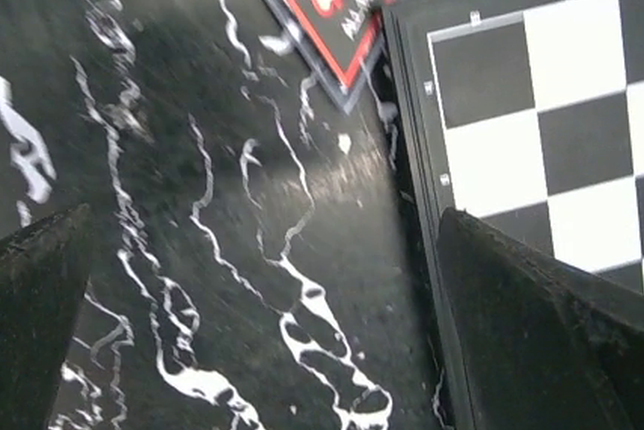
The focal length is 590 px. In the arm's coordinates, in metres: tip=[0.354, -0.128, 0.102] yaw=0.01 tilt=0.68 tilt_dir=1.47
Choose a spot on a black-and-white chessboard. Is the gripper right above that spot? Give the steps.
Black-and-white chessboard: at (582, 100)
Where the gripper would land: (247, 152)
Offset right in the picture ≈ 0.124 m
Offset up in the picture ≈ 0.023 m
Picture right, in the arm's axes = (cos(yaw), sin(yaw)) = (cos(0.01), sin(0.01)) = (1.000, 0.010)
Picture up, in the arm's axes = (-sin(yaw), cos(yaw)) = (-0.010, 1.000)
Move = offset right × picture right + offset up × picture up = 0.124 × (1.000, 0.010) + 0.023 × (-0.010, 1.000) = (0.124, 0.024) m
New position = tip + move = (0.354, -0.128) + (0.124, 0.024) = (0.478, -0.104) m
Distance to move = √(0.124² + 0.024²) = 0.126 m
Lined up (within 0.02 m)? 0.126 ≥ 0.02, so no
